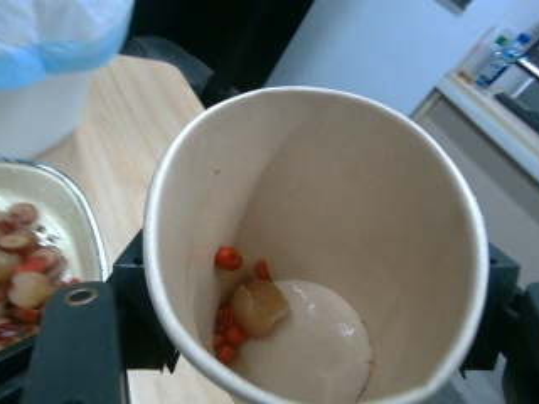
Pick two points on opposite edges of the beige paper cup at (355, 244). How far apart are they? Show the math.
Actual size ≈ 6.5 cm
Edge pixels: (144, 244), (485, 244)
Apparent size = 485 - 144 = 341 px
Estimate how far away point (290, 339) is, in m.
0.129
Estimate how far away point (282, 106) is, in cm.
9.5
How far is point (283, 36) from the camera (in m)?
1.491
